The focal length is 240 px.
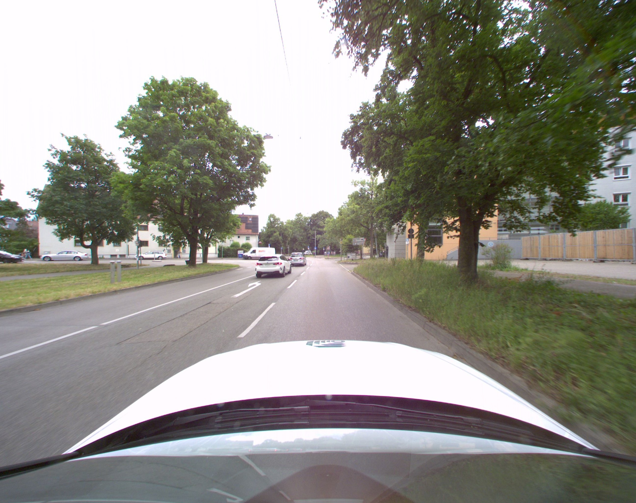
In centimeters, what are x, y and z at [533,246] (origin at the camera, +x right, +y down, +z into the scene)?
(1904, -32, 2143)

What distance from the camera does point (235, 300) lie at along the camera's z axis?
7995 millimetres

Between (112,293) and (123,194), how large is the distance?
515 inches

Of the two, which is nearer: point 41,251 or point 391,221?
point 391,221

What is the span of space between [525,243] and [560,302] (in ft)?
74.3

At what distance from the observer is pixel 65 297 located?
815 cm

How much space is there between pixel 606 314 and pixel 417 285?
3.37 meters

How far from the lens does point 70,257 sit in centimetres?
3286

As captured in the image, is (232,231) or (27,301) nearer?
(27,301)

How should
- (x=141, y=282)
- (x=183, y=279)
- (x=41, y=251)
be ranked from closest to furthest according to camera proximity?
(x=141, y=282) < (x=183, y=279) < (x=41, y=251)

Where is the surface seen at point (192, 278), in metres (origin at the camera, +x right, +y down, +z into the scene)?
(-8.41, 1.78, 15.36)

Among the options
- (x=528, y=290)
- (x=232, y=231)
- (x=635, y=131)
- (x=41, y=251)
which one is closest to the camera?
(x=635, y=131)

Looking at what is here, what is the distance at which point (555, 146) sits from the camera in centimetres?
247

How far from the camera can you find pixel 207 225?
23.2 metres

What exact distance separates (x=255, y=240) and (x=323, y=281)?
2180 inches

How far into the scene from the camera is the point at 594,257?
54.7 feet

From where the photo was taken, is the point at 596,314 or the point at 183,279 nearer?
the point at 596,314

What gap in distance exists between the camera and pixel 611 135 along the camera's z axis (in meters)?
2.11

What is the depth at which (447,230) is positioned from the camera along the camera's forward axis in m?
9.89

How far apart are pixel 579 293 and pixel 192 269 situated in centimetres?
2171

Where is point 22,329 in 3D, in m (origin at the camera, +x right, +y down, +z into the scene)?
(-6.60, 1.73, 5.24)

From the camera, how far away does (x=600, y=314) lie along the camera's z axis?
12.5 ft

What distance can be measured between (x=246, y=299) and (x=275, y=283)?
4510mm
